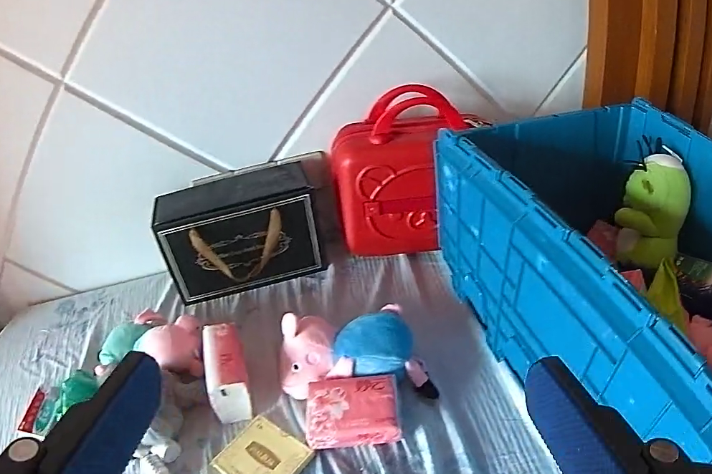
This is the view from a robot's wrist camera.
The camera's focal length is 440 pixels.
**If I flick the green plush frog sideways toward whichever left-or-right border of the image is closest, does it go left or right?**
right

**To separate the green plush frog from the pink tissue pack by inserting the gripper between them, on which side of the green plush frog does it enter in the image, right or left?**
left

